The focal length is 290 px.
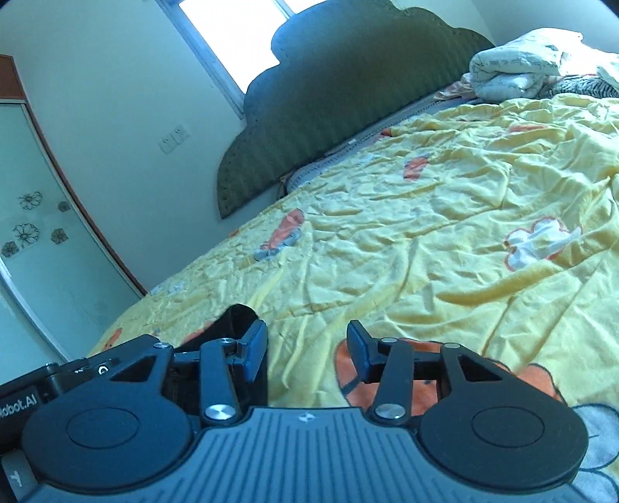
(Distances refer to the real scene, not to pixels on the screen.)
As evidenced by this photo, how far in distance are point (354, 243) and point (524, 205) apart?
198mm

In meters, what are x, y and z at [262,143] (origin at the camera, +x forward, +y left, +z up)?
(1.428, 0.228, 0.605)

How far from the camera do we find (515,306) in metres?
0.14

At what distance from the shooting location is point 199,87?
4.316 ft

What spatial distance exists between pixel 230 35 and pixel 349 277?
5.542ft

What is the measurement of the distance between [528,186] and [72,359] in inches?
59.57

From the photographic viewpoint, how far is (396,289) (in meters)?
0.23

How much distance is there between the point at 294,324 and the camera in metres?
0.28

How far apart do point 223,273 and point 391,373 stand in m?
0.51

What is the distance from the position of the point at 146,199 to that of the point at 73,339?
2.952ft

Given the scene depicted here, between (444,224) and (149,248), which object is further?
(149,248)

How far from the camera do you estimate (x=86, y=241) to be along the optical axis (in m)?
1.38

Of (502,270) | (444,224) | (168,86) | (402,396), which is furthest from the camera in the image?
(168,86)

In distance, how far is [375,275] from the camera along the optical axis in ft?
0.88

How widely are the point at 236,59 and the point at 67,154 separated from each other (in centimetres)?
123.1

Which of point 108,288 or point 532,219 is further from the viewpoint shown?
point 108,288

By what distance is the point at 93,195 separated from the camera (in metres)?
1.43

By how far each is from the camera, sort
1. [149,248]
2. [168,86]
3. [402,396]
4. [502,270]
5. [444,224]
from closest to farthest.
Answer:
[402,396]
[502,270]
[444,224]
[168,86]
[149,248]

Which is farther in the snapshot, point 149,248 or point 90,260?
point 149,248

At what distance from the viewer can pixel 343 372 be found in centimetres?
19.0

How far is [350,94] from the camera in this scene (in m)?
1.38

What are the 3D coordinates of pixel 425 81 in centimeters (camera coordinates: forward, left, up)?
(137.5, -70.7, 105.0)

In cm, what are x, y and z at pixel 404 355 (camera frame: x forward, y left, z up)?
(8.4, -3.1, -3.0)
